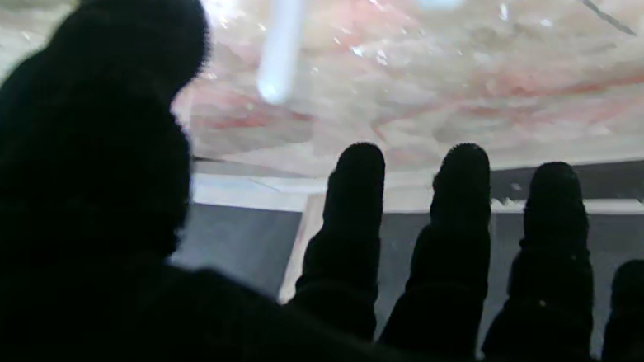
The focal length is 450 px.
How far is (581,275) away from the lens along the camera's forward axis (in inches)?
4.68

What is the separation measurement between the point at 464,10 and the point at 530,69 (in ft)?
0.35

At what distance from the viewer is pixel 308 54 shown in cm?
35.9

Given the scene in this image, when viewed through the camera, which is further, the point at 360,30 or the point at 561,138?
the point at 561,138

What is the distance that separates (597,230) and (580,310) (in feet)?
1.34

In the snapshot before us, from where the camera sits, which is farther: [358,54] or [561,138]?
[561,138]

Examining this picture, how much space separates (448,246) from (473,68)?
260 mm

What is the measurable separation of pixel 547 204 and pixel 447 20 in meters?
0.18

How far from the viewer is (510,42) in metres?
0.29

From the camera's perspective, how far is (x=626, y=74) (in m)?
0.32

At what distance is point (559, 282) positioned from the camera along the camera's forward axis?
0.385ft

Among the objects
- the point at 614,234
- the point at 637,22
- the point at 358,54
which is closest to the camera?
the point at 637,22

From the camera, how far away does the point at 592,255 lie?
44.7cm

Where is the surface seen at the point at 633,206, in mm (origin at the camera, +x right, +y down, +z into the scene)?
(326, 29, 428)

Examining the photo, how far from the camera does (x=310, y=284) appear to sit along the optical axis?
0.444 feet

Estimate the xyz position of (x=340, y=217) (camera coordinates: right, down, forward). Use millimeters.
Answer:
(6, 11, 141)

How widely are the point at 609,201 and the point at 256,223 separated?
0.79 metres

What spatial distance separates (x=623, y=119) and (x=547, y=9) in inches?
10.21

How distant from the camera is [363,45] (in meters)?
0.33

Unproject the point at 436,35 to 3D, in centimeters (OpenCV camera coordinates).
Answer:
(7.9, -10.1, 29.6)

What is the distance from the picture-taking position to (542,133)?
19.85 inches

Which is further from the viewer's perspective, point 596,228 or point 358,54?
point 596,228

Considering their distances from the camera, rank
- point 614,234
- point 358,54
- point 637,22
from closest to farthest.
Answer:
point 637,22
point 358,54
point 614,234
